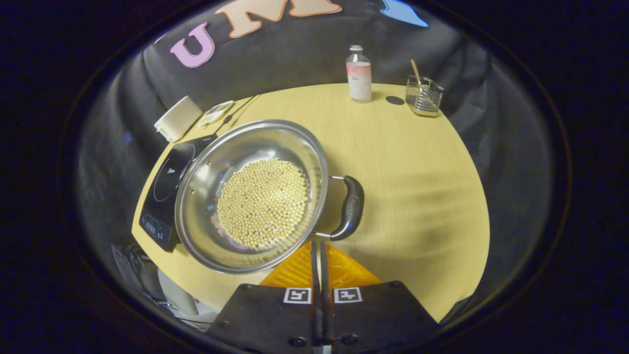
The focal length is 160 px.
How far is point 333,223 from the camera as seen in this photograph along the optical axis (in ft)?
0.710

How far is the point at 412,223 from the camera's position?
19.2 cm

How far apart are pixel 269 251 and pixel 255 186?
13.4cm

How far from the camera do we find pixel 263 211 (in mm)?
247

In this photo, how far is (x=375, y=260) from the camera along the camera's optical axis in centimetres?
17.7

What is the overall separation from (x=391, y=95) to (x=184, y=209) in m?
0.626

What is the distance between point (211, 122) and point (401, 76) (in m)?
0.749

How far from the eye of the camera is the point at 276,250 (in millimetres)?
197

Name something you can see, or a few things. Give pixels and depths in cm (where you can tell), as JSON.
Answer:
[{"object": "pot", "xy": [252, 194], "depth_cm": 26.6}, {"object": "induction cooktop", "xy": [169, 194]}]

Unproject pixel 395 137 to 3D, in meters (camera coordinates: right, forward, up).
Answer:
(0.167, 0.283, 0.102)

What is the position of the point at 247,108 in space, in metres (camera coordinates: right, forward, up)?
(-0.246, 0.483, 0.301)

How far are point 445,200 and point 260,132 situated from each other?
35.1cm

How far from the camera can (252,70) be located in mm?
414

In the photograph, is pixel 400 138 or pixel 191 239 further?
pixel 400 138

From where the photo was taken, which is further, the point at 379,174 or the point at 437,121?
the point at 437,121

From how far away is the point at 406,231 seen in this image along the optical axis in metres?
0.188

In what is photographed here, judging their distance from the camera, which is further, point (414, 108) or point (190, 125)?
point (190, 125)

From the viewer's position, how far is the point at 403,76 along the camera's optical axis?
0.370 metres
